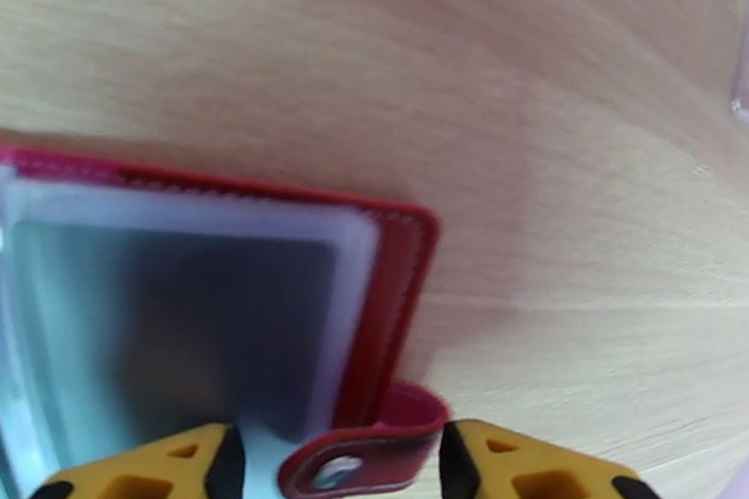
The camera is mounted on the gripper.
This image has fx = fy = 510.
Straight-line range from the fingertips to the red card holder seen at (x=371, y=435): 0.7 cm.
